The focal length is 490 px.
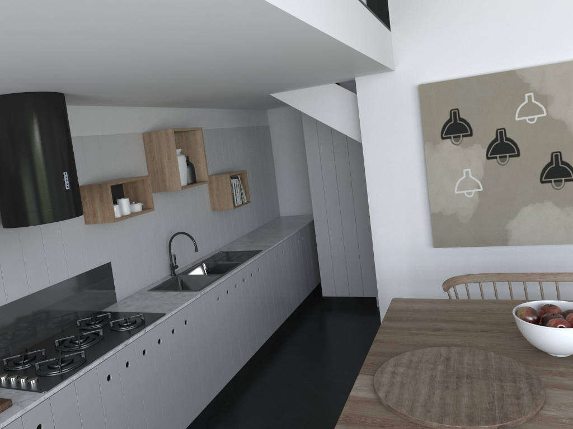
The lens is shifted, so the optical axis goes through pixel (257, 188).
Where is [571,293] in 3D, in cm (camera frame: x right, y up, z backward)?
(218, -74, -344)

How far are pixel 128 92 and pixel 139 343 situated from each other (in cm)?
149

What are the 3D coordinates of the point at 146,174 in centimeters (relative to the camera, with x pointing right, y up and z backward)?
(-89, 11, -395)

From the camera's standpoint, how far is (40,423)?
2187mm

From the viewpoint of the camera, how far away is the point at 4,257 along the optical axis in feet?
8.95

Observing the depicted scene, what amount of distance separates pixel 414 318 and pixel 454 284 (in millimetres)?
523

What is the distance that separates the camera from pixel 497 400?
1.70 meters

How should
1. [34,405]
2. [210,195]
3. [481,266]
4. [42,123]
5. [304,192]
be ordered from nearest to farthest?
[34,405] < [42,123] < [481,266] < [210,195] < [304,192]

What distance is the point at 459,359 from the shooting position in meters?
2.02

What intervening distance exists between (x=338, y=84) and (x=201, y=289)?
2621mm

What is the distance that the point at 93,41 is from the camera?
1625 millimetres

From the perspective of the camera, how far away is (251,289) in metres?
4.23

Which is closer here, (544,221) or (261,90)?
(544,221)

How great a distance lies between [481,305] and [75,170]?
7.58ft

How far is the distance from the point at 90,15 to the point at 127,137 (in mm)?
2491

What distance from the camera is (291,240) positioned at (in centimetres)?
519

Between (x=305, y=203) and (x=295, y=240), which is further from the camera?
(x=305, y=203)

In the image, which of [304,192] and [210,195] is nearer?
[210,195]

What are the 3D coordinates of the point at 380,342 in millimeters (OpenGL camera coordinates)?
(577, -726, -2324)

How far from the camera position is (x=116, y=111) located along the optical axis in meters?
3.69

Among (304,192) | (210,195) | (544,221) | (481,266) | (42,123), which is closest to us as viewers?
(42,123)

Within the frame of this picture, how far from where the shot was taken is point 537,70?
3290 mm

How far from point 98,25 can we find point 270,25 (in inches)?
23.3
